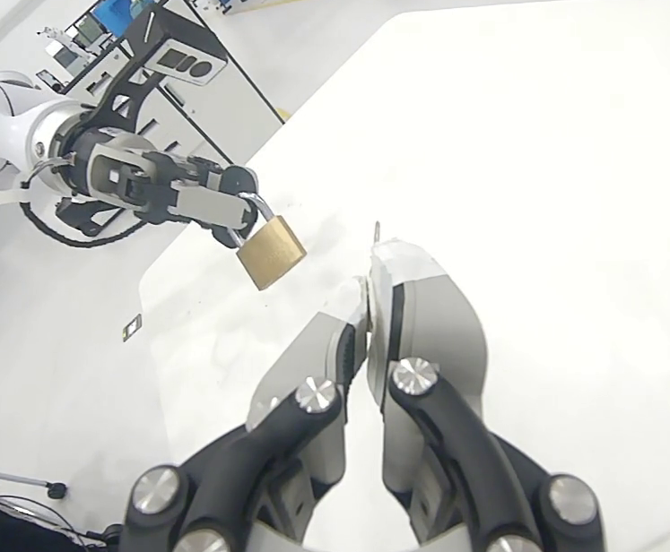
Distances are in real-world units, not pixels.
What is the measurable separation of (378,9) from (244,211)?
3.430 meters

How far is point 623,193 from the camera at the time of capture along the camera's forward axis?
264mm

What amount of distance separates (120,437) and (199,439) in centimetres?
163.4

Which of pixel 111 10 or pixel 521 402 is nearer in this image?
pixel 521 402

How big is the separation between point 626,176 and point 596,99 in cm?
9.2

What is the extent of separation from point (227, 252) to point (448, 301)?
0.466 m

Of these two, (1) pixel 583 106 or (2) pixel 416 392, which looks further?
(1) pixel 583 106

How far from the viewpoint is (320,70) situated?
2970 mm

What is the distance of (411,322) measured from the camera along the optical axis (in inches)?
3.93

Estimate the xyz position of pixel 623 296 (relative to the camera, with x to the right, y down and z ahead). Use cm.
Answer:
(15.9, 1.1, 22.7)

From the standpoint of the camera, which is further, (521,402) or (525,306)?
(525,306)

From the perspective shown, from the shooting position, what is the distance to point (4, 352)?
3070mm

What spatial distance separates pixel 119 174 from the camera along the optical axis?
0.991 feet

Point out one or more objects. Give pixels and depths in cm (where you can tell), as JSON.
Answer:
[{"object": "brass padlock", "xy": [273, 254], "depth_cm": 32.0}, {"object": "small key", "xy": [377, 236]}]

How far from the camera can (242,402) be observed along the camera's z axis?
0.364 m

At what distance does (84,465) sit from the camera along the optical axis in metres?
1.760

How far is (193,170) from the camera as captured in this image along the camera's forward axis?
1.060ft

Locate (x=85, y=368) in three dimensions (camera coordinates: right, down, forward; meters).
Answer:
(-1.306, 0.493, 2.278)
